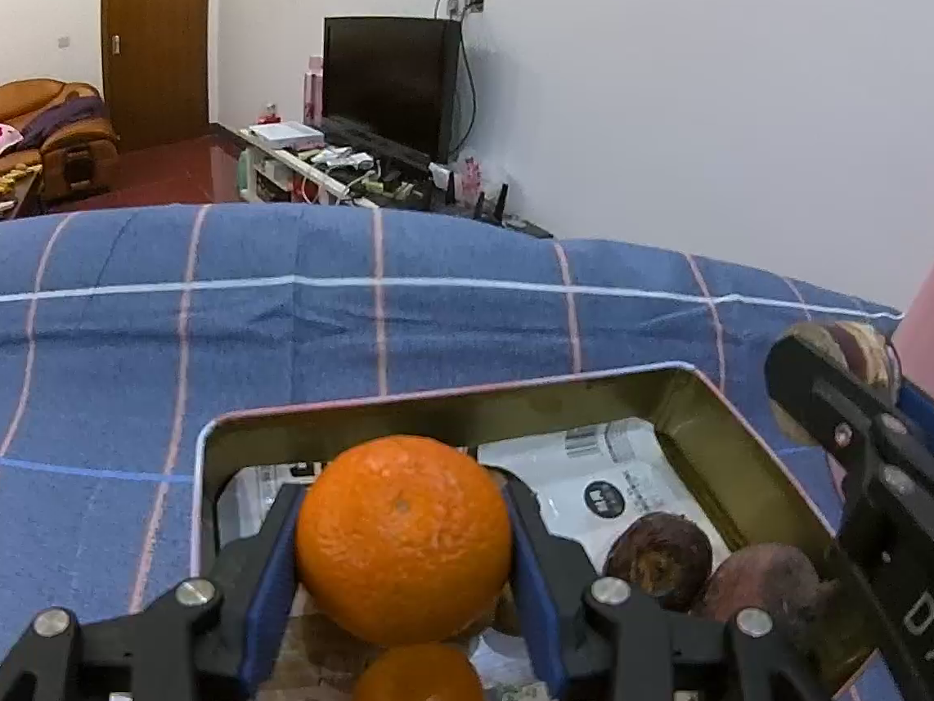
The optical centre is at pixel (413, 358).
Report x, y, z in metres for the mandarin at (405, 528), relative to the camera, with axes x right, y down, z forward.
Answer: (0.001, 0.029, 0.090)
